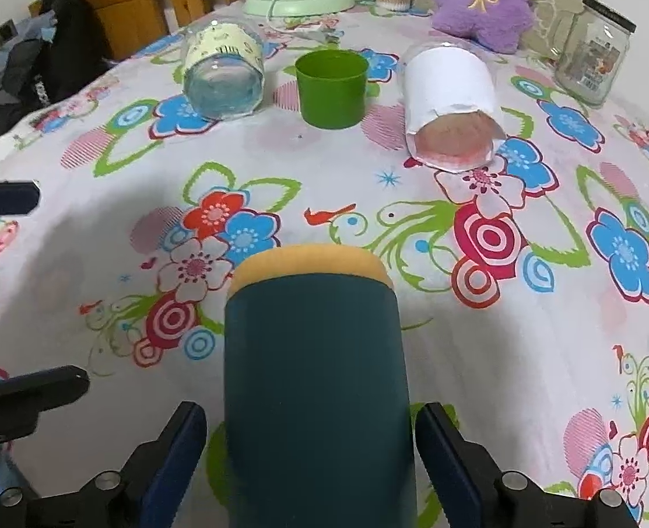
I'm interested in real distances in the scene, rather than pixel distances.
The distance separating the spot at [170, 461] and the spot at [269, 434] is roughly 1.2 inches.
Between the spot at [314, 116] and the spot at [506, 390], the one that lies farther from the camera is the spot at [314, 116].
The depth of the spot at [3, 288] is 7.2 inches.
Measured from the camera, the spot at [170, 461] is 2.9 inches away.
